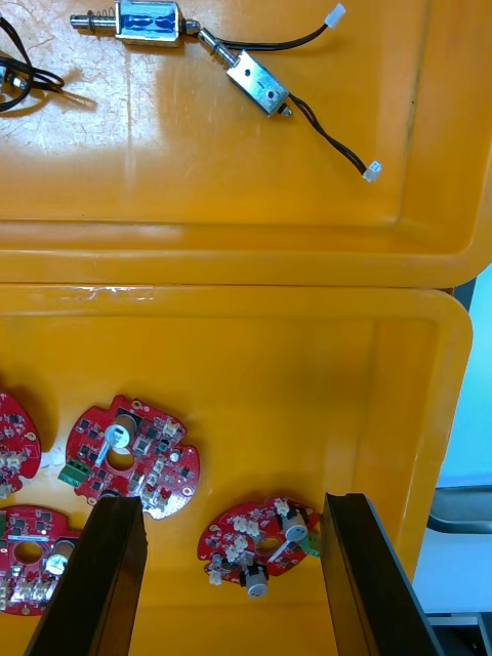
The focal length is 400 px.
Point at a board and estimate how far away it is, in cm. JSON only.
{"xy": [257, 542], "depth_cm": 29.5}
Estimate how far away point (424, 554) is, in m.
0.326
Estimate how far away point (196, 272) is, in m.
0.174
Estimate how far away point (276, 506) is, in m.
0.279
